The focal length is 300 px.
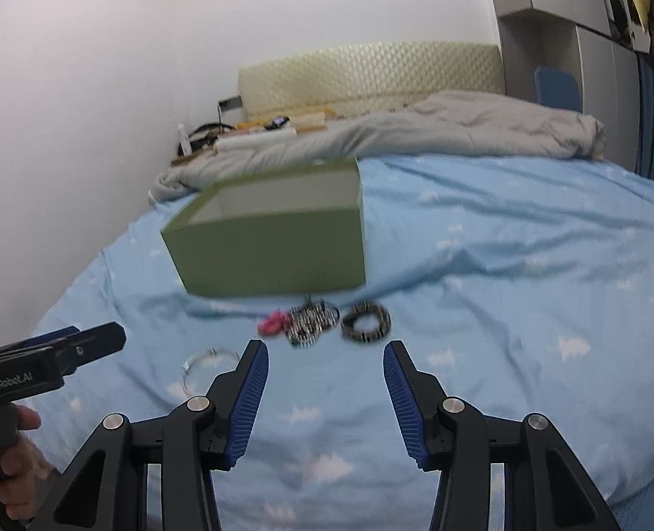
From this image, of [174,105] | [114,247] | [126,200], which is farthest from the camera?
[174,105]

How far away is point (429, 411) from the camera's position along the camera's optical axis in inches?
2.96

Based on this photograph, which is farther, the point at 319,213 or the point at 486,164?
the point at 486,164

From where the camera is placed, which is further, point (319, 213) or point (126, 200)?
point (126, 200)

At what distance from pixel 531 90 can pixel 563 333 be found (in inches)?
85.63

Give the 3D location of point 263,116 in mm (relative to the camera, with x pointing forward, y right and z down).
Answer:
(1780, -420, -996)

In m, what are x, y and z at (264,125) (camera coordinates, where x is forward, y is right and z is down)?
(1.412, -0.324, -0.732)

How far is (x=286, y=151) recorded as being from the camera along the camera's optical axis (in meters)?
0.833

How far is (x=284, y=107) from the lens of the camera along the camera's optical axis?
174.3 centimetres

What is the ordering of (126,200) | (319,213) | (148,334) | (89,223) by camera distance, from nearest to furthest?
(319,213)
(148,334)
(89,223)
(126,200)

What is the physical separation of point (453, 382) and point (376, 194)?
0.418 m

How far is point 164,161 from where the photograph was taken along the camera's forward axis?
158.3 centimetres

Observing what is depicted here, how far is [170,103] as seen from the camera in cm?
157.8

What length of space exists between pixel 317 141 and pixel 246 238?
0.610m

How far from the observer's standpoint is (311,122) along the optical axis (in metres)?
1.474

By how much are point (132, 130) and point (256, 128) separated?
28.25 inches

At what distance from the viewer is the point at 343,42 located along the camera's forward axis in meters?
1.545

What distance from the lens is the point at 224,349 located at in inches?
11.65

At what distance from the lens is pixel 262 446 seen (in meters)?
0.193

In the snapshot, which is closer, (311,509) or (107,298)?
(311,509)

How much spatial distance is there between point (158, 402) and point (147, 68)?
1.934 m

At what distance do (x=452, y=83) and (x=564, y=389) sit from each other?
6.456ft

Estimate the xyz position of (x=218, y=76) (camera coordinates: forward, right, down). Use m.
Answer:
(1.692, -0.757, -1.335)
